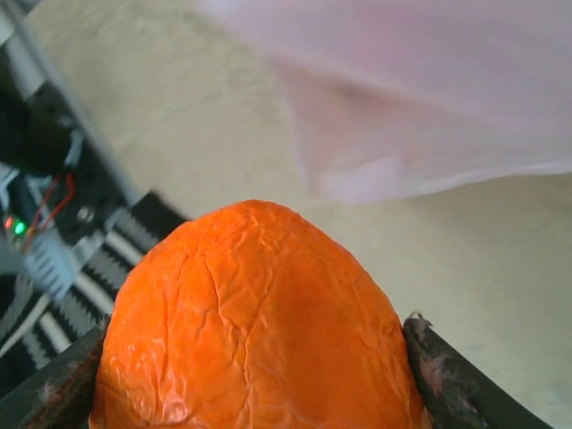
1. How far does the surface at (31,356) lie from the point of view of this shot? Answer in a sentence.
From the look of it, the surface at (31,356) is 0.360 metres from the camera.
2. Estimate the depth separation of the surface at (78,153) relative to the surface at (432,381). Answer in a sentence.
The camera's distance to the surface at (78,153) is greater than its distance to the surface at (432,381) by 0.343 metres.
3. For the surface at (153,100) and the surface at (414,392), whose distance to the camera is larger? Answer in a sentence.
Between the surface at (414,392) and the surface at (153,100), the one that lies farther from the camera is the surface at (153,100).
4. What's the distance to the surface at (95,150) from the camera position? Answer in a sentence.
The surface at (95,150) lies at roughly 0.425 metres from the camera.
5. What's the camera depth reading for the surface at (371,257)? Answer in a sentence.
The surface at (371,257) is at a depth of 0.306 metres.
6. what's the real distance the surface at (31,356) to the surface at (371,257)
Answer in a sentence.
The actual distance between the surface at (31,356) and the surface at (371,257) is close to 0.280 metres.
7. Tell me the distance between the surface at (153,100) and the surface at (414,392). Answer in a sentence.
The distance separating the surface at (153,100) and the surface at (414,392) is roughly 0.396 metres.
